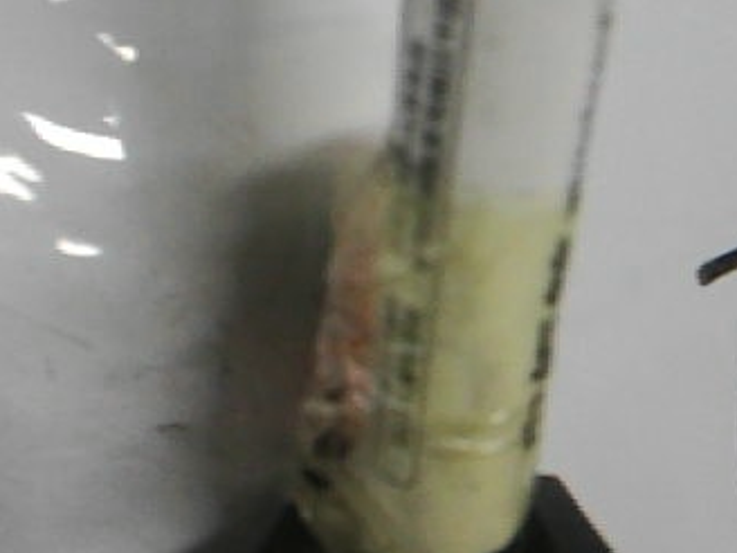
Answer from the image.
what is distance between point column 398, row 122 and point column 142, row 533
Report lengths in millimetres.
roughly 54 mm

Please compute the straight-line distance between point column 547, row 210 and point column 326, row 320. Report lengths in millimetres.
roughly 25 mm

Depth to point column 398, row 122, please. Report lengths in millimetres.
roughly 78 mm

